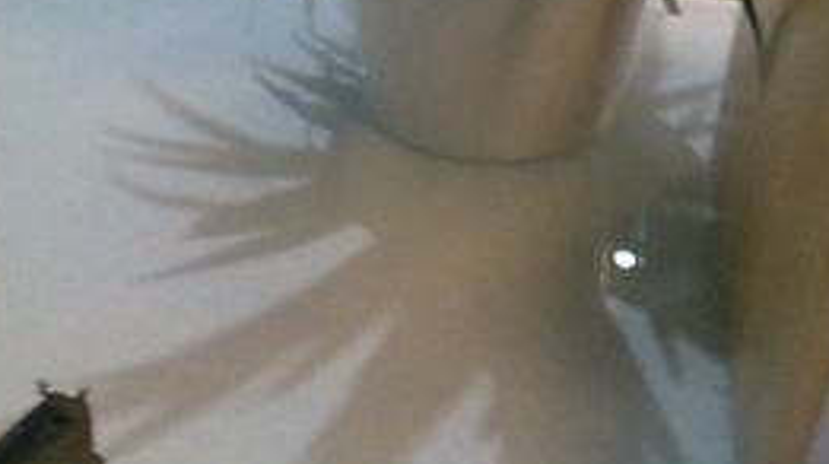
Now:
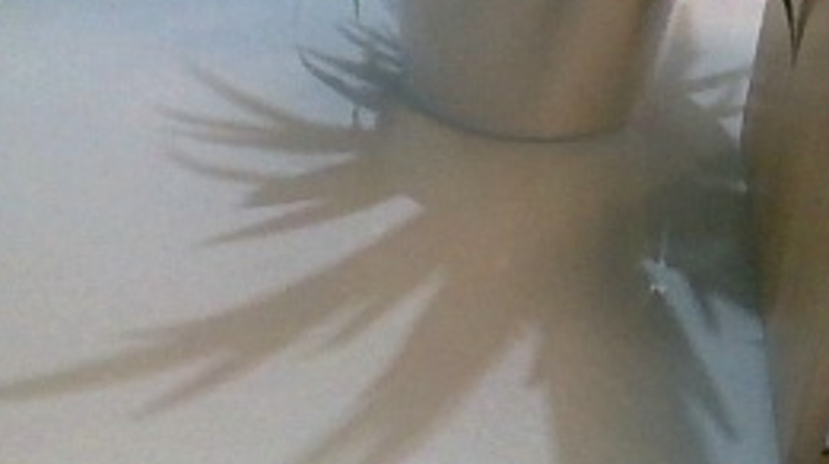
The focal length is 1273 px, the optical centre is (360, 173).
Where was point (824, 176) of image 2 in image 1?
[791, 228]
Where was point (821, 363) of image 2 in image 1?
[785, 430]
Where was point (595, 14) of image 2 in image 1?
[558, 34]
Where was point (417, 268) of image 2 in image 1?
[369, 304]
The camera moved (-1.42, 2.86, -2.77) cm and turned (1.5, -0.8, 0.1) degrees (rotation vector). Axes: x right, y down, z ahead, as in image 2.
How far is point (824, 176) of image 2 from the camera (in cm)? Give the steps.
Match in image 1: (791, 228)
Lens distortion: small
With the camera's turn undone = (791, 228) rotated by (-1.5, 0.8, -0.1) degrees = (812, 261)
Disparity in y = 261 − 176 = 85 px
Pixels from centre = 261 − 173 = 88 px
Depth = (focal length × move down − pixels from centre × move ahead) / disparity = (1273 × 2.86 − 88 × (-2.77)) / 85 = (3640.78 − (-243.76)) / 85 = 3884.54 / 85 = 45.7 cm
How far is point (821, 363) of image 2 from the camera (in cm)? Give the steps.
Match in image 1: (785, 430)
Lens distortion: small
With the camera's turn undone = (785, 430) rotated by (-1.5, 0.8, -0.1) degrees = (808, 465)
Disparity in y = 465 − 363 = 102 px
Pixels from centre = 465 − 173 = 292 px
Depth = (focal length × move down − pixels from centre × move ahead) / disparity = (1273 × 2.86 − 292 × (-2.77)) / 102 = (3640.78 − (-808.84)) / 102 = 4449.62 / 102 = 43.6 cm
